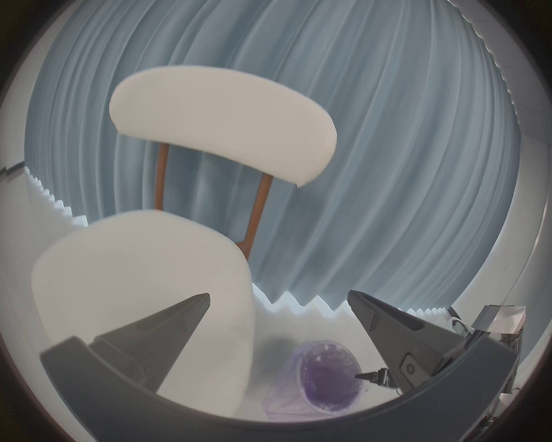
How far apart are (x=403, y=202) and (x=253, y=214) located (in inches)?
23.79

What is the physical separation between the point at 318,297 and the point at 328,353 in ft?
1.422

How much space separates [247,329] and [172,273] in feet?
0.494

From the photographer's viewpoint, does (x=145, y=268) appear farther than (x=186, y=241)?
No

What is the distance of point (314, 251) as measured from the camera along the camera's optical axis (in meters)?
0.633

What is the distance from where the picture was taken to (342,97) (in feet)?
1.167

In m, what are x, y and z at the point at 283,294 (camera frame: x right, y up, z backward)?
(0.044, -0.406, -0.780)

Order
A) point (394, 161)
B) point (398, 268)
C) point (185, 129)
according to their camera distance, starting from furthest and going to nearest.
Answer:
point (398, 268)
point (394, 161)
point (185, 129)

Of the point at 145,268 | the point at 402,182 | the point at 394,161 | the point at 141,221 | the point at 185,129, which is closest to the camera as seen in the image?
the point at 145,268

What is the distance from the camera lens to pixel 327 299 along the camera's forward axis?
0.761 meters

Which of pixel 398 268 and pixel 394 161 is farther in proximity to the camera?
pixel 398 268

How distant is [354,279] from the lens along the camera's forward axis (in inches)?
26.08

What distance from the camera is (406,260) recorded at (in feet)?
2.027

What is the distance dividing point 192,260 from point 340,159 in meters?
0.464

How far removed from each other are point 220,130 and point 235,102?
0.184 ft

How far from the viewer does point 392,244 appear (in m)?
0.548

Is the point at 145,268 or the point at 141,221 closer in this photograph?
the point at 145,268

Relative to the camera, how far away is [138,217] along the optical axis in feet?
0.883

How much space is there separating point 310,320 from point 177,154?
3.017 feet

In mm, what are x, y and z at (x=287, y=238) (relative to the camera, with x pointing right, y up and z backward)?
(46, -66, -571)

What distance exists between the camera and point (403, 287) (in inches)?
28.78

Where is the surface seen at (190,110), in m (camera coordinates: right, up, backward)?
(-0.152, 0.199, -0.206)

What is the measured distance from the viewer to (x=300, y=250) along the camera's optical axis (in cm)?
53.8
